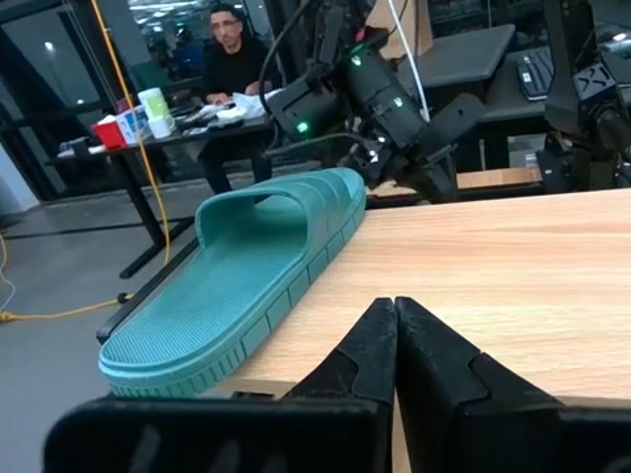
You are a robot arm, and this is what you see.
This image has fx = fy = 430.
### Which one is closer to the lens, the spot at 13,180 or the spot at 416,154, in this image?
The spot at 416,154.

### Please estimate how far the spot at 274,191 lies from the spot at 118,300.
About 2423 millimetres.

### Depth estimate for the spot at 118,300, please.
About 2446 millimetres.

### Identify the one closer to the camera: the spot at 504,339 or the spot at 339,220.
The spot at 504,339.

### How much distance lies between the spot at 416,154 and the spot at 504,339, point to point?
About 252 millimetres.

